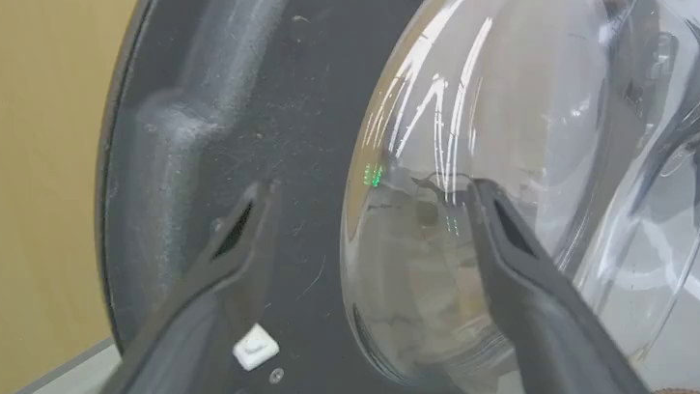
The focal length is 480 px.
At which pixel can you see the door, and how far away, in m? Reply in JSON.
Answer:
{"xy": [272, 72], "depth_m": 0.181}

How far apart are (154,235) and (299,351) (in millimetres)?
94

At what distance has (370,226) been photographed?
0.23 metres

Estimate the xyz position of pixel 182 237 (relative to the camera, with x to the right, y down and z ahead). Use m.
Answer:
(-0.062, 0.015, 0.182)

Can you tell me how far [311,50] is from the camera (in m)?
0.19

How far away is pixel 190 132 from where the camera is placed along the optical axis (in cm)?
17.3

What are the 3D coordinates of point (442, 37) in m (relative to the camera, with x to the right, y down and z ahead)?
(0.042, -0.073, 0.209)

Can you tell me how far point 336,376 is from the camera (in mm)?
256

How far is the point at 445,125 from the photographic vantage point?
0.665ft

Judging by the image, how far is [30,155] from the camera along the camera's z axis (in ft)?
2.14

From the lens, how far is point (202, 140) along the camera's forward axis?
175mm

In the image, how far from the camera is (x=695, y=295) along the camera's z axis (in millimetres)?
509

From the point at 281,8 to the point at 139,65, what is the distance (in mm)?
55

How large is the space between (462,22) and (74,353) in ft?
2.68

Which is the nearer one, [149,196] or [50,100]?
[149,196]

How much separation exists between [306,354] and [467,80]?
152 mm

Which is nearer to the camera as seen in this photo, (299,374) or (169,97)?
(169,97)

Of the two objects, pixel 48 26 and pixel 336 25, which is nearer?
pixel 336 25
